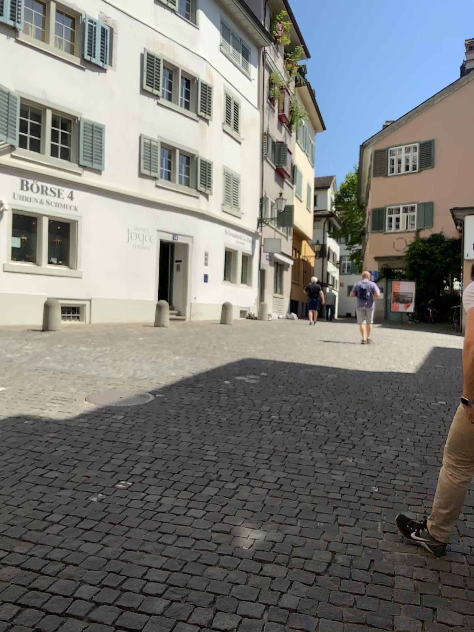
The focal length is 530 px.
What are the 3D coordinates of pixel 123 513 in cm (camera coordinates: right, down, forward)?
(-67, 116, 309)

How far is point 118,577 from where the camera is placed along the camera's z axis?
2.46 metres

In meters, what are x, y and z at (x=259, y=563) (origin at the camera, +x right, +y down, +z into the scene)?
(0.10, 1.23, 2.61)

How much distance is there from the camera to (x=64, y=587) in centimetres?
237

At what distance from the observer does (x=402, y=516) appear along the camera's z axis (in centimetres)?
302

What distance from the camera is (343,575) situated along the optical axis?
8.27 ft

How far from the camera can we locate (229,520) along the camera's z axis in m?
3.04

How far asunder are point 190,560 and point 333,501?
110cm

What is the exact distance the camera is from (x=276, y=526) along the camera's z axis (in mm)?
2996

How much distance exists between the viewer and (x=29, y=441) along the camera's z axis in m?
4.35

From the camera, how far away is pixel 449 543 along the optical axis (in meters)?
2.75

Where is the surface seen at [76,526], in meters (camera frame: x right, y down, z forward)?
(-0.89, 1.17, 2.93)

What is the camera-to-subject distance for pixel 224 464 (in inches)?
156

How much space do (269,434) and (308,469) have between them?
860mm
